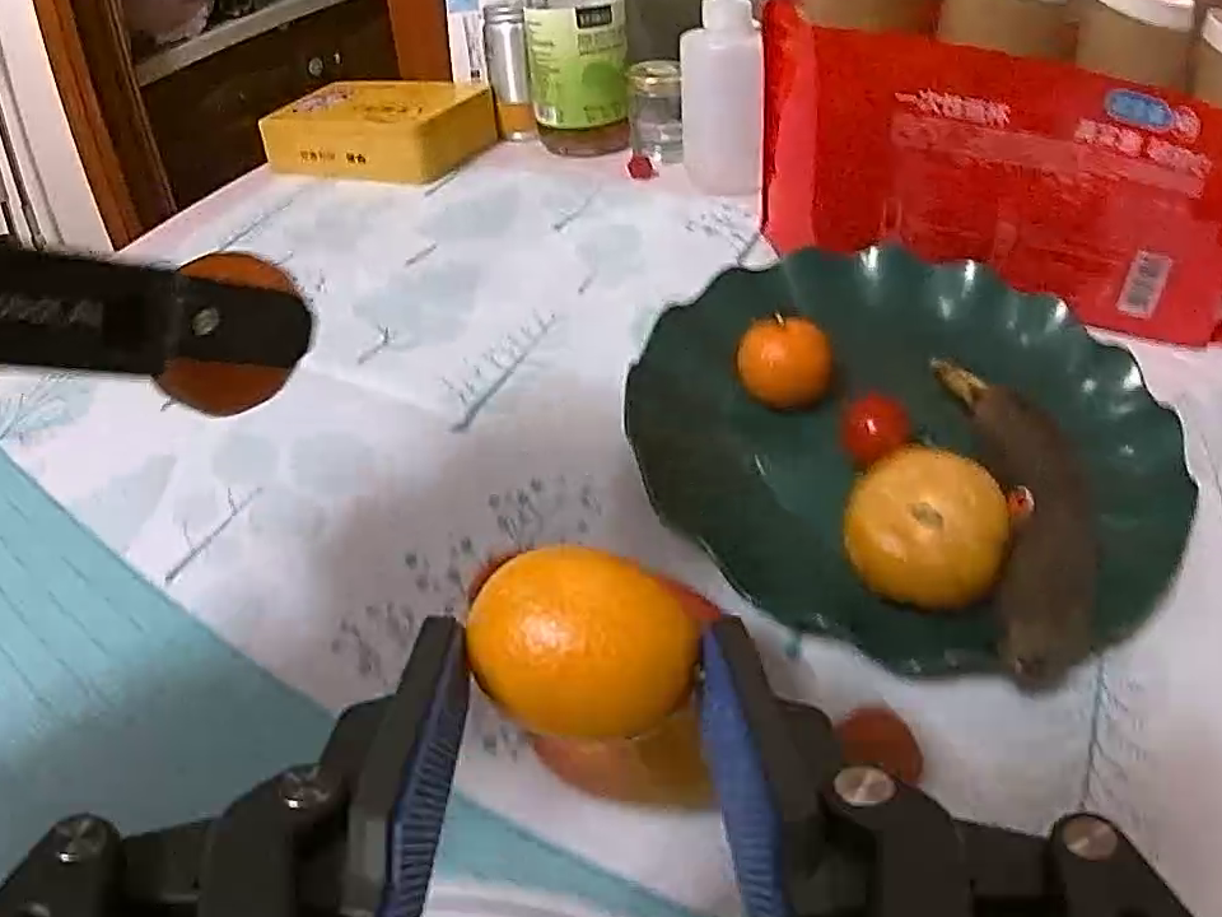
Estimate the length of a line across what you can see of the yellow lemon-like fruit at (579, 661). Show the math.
Real size ~ 2.9 cm
Edge pixels: (575, 736), (587, 548)
Size in the image = sqrt((587 - 575)**2 + (736 - 548)**2) = 188 px
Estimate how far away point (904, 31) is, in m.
0.30
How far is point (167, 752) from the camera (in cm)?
22.6
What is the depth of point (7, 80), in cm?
105.0
